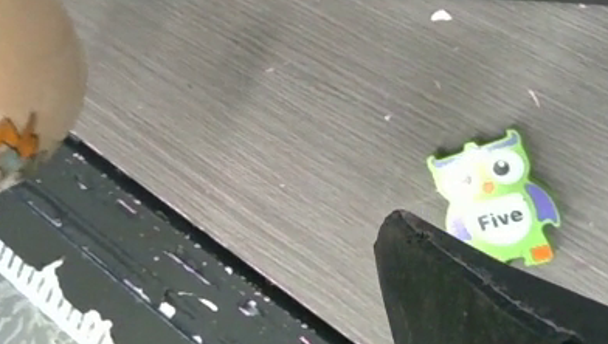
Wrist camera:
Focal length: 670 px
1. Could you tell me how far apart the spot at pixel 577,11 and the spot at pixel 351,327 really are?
216mm
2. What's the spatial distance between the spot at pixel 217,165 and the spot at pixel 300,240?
72mm
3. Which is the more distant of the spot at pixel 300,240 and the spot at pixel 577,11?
the spot at pixel 300,240
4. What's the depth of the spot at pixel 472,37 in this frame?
378mm
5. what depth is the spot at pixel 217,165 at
439mm
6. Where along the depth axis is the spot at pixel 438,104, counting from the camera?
389mm
